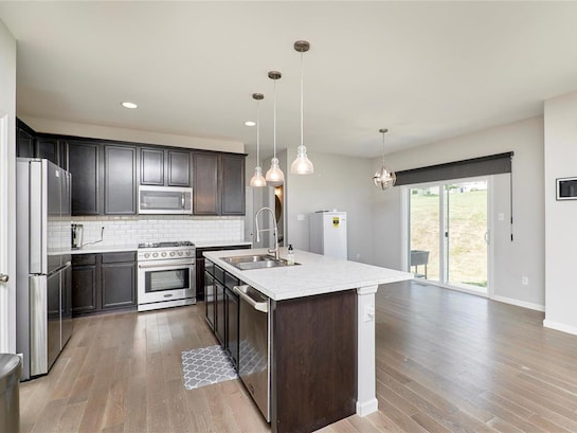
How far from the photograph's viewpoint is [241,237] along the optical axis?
18.5ft

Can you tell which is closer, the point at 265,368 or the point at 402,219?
the point at 265,368

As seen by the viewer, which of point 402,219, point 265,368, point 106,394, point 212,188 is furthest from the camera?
point 402,219

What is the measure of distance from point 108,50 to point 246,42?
1.17m

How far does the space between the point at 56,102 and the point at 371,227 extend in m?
6.03

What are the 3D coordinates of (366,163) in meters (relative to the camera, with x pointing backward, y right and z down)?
(-7.03, 1.93, -1.29)

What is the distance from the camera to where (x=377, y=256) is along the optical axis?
6.84m

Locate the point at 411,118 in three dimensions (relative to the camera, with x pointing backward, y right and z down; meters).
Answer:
(-4.11, 1.78, -1.42)

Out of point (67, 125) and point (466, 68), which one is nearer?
point (466, 68)

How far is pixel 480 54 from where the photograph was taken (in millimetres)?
2433

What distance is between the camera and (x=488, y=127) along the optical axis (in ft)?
14.8

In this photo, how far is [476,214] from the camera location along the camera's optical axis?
15.7ft

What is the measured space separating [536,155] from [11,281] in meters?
5.90

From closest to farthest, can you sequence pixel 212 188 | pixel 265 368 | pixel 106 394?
pixel 265 368, pixel 106 394, pixel 212 188

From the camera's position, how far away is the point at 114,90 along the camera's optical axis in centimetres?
335

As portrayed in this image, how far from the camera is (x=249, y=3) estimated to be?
6.35ft

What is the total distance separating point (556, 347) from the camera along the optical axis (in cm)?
278

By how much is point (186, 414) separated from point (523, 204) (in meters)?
4.88

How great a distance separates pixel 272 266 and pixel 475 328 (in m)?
2.57

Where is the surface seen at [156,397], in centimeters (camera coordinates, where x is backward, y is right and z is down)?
(-224, -97, 134)

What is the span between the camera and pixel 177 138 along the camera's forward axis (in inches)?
203

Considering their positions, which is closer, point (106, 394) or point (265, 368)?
point (265, 368)

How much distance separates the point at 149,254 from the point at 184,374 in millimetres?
2159
